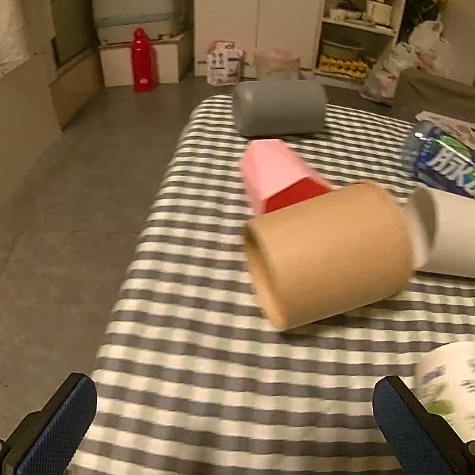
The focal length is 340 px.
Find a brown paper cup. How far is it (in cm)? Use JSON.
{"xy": [333, 253], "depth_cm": 17.6}
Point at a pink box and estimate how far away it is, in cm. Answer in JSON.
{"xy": [278, 179], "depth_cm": 23.3}
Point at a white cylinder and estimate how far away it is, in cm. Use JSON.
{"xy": [460, 236], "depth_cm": 21.1}
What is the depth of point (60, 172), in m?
1.141
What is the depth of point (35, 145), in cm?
115.1
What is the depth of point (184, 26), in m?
1.510
